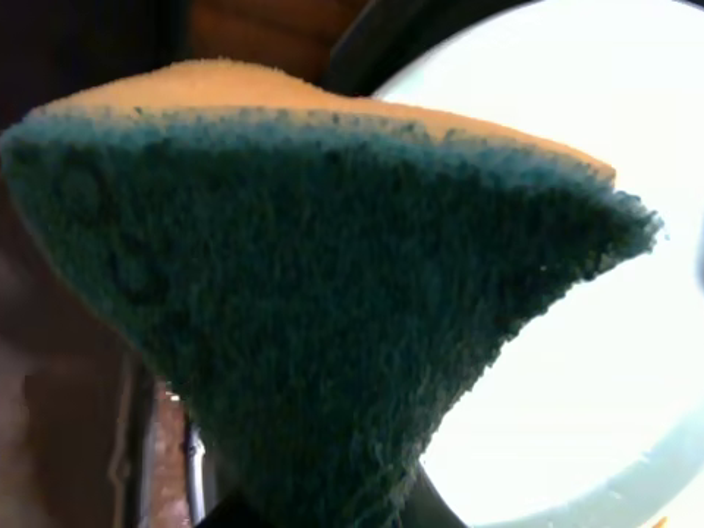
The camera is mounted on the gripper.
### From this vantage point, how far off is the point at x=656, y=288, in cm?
16.1cm

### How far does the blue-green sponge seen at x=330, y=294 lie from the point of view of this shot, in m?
0.053m

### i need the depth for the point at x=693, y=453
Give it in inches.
7.4in

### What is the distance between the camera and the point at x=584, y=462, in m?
0.184m

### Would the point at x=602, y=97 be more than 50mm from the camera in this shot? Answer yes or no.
yes

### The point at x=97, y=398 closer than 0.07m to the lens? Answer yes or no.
no

